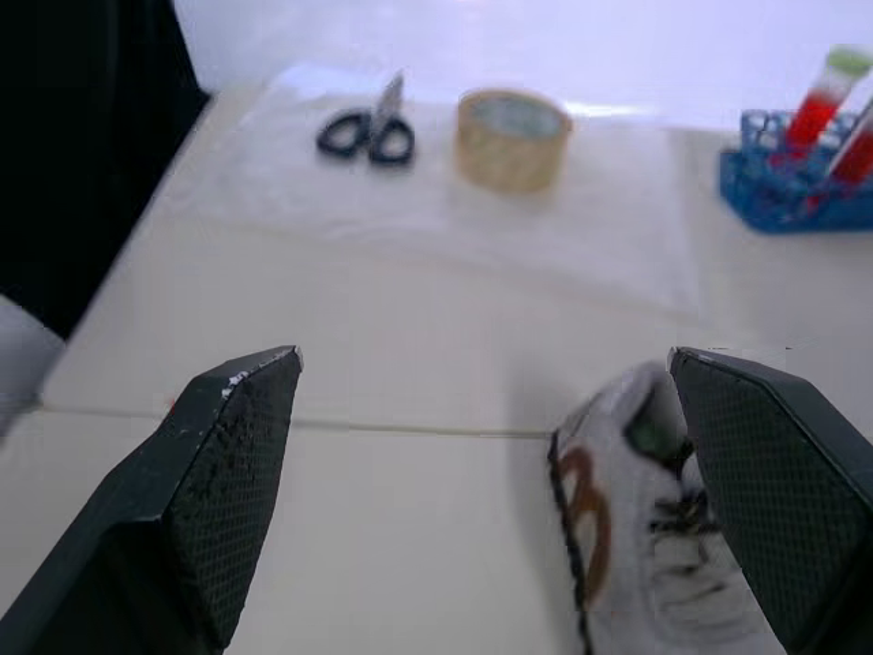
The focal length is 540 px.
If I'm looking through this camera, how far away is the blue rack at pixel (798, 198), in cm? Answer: The depth is 41.9 cm.
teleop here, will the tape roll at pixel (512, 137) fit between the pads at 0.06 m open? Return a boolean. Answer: False
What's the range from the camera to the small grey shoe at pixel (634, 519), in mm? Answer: 201 mm from the camera.
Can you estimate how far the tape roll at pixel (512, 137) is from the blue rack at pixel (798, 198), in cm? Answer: Close to 23.3 cm.
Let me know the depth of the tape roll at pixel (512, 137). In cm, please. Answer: About 40.3 cm from the camera.
